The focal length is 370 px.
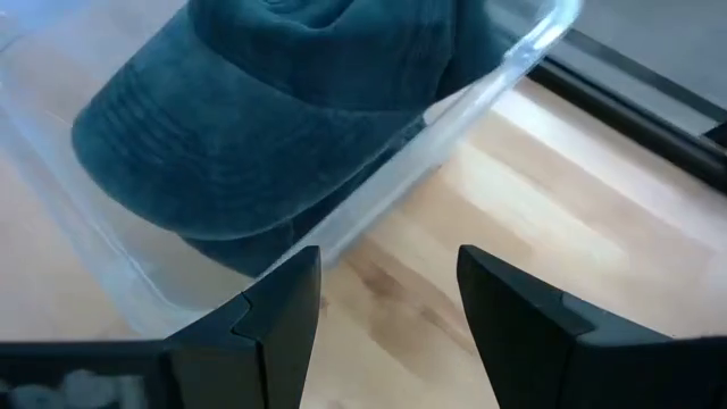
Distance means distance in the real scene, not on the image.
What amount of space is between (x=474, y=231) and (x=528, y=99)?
14.2cm

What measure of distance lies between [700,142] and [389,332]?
0.306 metres

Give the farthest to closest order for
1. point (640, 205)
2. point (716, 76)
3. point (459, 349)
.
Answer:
point (716, 76)
point (640, 205)
point (459, 349)

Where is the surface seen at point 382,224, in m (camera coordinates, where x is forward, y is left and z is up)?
(0.294, -0.017, -0.015)

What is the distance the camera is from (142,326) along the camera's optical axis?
0.265 m

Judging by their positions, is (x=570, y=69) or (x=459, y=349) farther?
(x=570, y=69)

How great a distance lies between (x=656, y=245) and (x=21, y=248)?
1.633ft

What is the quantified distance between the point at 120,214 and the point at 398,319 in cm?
23.5

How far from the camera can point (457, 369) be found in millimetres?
255

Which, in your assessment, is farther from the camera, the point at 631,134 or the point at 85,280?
the point at 631,134

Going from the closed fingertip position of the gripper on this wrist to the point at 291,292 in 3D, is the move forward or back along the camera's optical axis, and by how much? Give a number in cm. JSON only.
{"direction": "back", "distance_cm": 3.4}

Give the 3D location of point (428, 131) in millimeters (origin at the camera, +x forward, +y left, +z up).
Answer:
(326, -59, 65)

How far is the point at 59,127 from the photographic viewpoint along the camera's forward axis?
0.326 m

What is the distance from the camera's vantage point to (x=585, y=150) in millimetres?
318

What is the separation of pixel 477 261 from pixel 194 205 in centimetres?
12.8

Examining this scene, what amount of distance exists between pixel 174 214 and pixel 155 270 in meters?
0.143

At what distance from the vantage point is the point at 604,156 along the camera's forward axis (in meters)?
0.316

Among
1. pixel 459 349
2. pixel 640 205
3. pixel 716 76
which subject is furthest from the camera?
pixel 716 76

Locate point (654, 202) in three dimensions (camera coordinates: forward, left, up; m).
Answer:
(0.300, -0.241, 0.002)

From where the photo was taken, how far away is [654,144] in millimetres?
314

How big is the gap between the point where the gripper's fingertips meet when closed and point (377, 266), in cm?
17.5

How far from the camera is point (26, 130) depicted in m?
0.325

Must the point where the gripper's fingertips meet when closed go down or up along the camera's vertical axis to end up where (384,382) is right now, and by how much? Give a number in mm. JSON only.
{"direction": "down", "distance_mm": 103}

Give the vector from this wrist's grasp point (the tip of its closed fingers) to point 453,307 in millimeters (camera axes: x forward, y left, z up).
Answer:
(161, -57, -57)

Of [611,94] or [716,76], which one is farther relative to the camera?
[716,76]

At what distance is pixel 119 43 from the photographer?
36.1cm

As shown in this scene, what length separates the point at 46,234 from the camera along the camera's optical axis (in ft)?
0.951
